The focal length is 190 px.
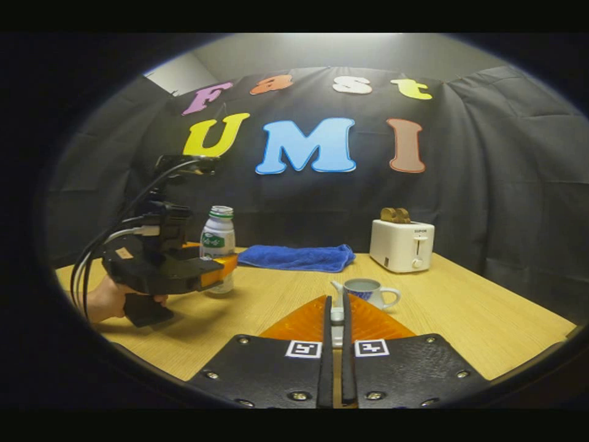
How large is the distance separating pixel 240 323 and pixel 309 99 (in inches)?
34.18

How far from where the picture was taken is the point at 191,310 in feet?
0.83

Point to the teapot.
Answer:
[367, 292]

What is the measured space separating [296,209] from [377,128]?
48.5 centimetres

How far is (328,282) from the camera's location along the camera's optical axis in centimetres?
42.4

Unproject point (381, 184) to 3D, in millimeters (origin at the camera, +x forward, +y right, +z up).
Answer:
(608, 309, 157)

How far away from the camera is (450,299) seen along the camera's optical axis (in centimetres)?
25.0

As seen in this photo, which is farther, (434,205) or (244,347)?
(434,205)

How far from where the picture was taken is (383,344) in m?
0.06

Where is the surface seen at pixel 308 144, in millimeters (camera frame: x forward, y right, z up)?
(629, 42, 321)

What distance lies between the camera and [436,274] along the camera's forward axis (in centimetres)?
40.7

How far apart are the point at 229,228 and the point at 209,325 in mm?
183

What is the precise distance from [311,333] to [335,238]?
1.937 ft

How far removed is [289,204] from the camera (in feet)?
2.18

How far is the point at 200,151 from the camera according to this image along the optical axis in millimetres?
699

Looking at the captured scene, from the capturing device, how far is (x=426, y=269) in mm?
450

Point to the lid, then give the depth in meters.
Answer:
(337,317), 0.100 meters

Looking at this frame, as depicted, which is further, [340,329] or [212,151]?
[212,151]
